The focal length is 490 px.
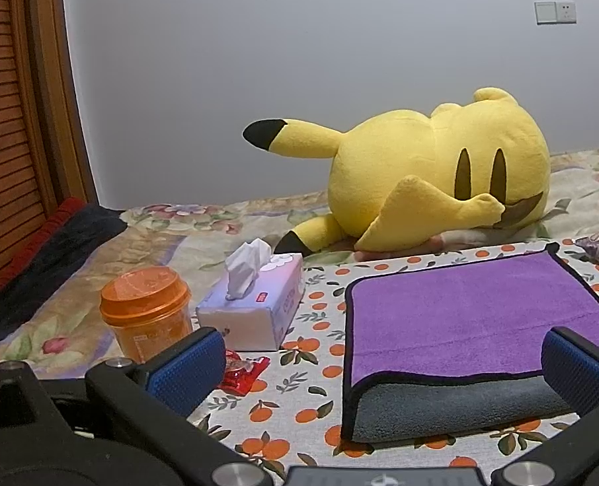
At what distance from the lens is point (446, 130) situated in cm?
79.2

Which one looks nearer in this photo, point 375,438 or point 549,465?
point 549,465

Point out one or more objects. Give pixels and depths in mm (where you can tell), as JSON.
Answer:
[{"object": "tissue box", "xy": [250, 309], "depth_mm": 529}, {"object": "yellow plush", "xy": [436, 177]}, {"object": "orange jar", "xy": [145, 312], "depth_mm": 391}, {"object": "towel", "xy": [475, 322], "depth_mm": 512}]

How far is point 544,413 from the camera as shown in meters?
0.350

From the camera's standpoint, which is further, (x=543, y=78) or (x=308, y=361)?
(x=543, y=78)

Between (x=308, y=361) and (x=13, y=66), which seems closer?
(x=308, y=361)

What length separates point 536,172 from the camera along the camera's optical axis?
0.739 metres

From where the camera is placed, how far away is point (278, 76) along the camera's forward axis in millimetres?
1808

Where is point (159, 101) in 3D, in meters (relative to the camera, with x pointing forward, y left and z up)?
(1.908, 0.588, 0.566)

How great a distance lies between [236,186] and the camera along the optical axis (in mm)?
1991

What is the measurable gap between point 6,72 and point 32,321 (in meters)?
0.527

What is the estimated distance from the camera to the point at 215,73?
6.027ft

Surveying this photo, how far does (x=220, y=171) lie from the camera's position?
197.7 centimetres

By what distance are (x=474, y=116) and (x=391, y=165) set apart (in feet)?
0.575

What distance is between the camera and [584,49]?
158.3 centimetres

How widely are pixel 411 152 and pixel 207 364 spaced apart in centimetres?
68.8

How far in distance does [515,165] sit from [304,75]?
122.5 cm

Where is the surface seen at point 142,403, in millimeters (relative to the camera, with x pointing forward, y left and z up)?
(86, 30, -30)
